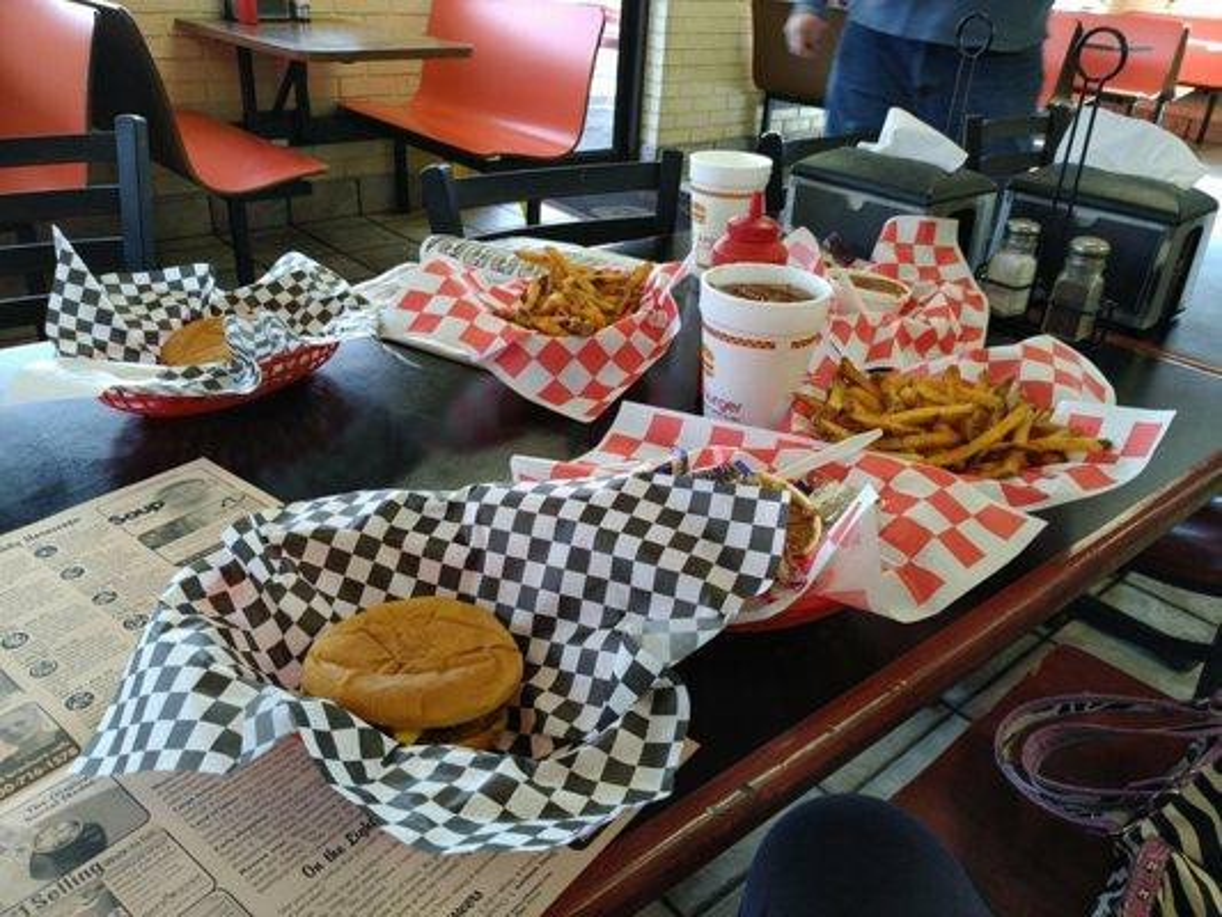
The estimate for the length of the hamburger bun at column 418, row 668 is 11.4cm.
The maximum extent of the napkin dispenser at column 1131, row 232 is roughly 19.1cm.
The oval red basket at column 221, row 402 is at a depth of 105.0cm.
